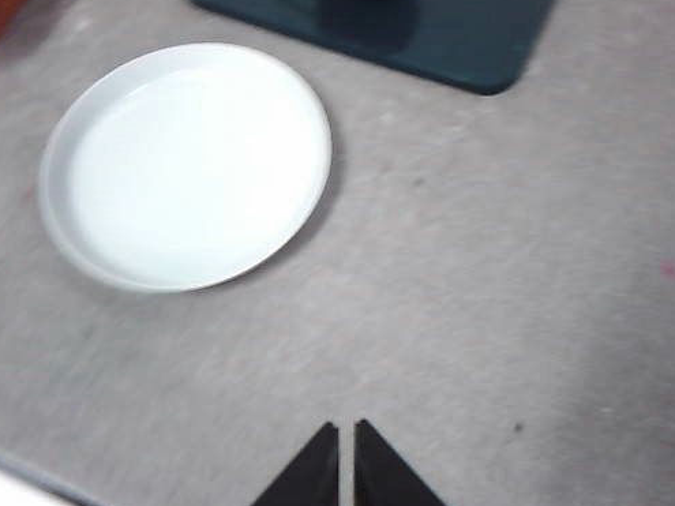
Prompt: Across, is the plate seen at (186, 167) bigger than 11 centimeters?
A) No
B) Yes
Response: B)

